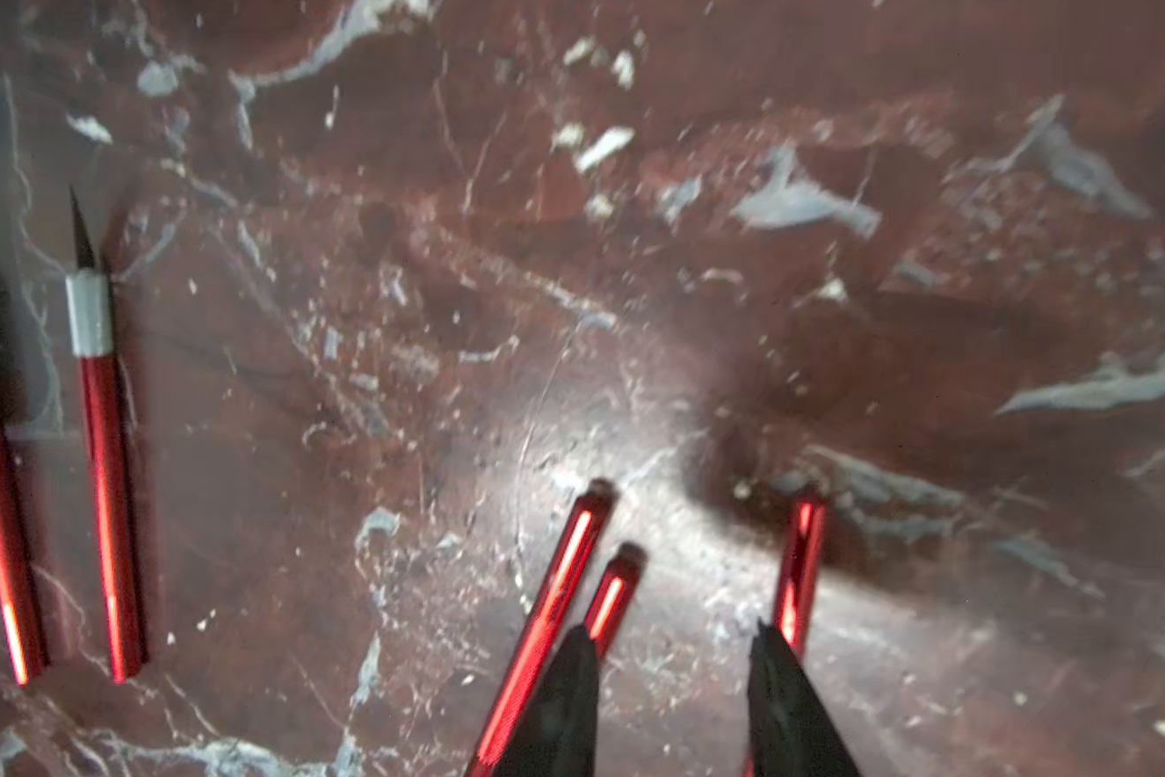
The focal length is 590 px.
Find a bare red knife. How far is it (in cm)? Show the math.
Location: (89, 286)
Opposite edges: (77, 204), (133, 674)
Span in the image = sqrt((133 - 77)^2 + (674 - 204)^2) = 473 px
Actual span: about 13.2 cm
Distance from the camera = focal length * actual span / span in the image = 590 * 13.2 / 473 = 16.5 cm
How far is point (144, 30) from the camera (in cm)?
14.4
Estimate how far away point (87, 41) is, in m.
0.150
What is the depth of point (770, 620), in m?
0.120
